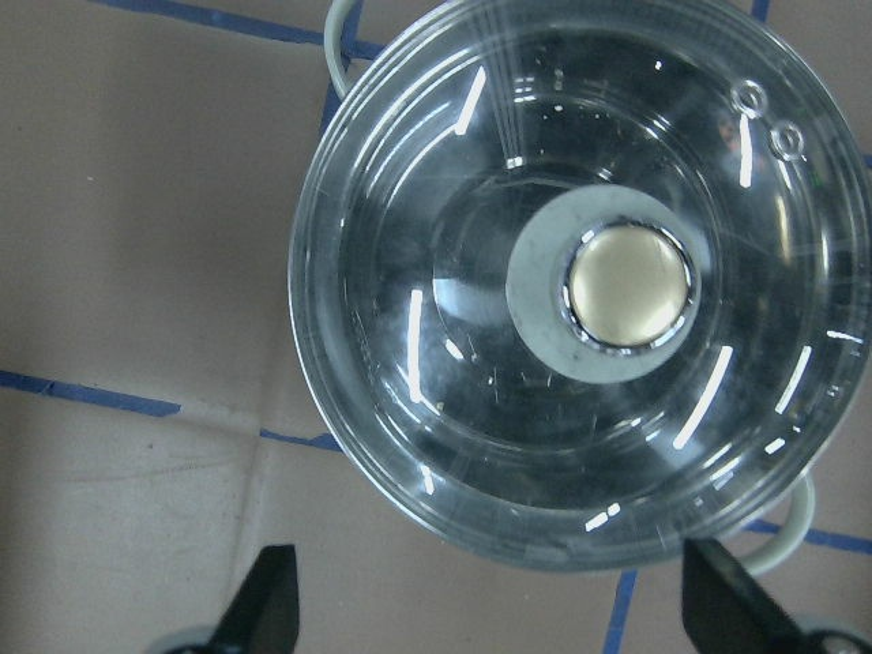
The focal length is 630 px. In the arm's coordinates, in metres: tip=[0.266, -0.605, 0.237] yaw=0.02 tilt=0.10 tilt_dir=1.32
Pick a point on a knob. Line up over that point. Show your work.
Knob: at (628, 284)
Spot straight below the gripper: (449, 414)
Error right in the picture ~ 0.049 m
Error up in the picture ~ 0.069 m
Picture right, in the arm's axes = (cos(yaw), sin(yaw)) = (cos(0.02), sin(0.02)) = (1.000, 0.020)
Picture up, in the arm's axes = (-sin(yaw), cos(yaw)) = (-0.020, 1.000)
Move = error right * picture right + error up * picture up = 0.049 * (1.000, 0.020) + 0.069 * (-0.020, 1.000) = (0.048, 0.070) m
Target = tip + move = (0.266, -0.605) + (0.048, 0.070) = (0.314, -0.535) m
Length of the move = sqrt(0.048**2 + 0.070**2) = 0.085 m
Lined up to begin with (within 0.02 m)? 0.085 >= 0.02, so no
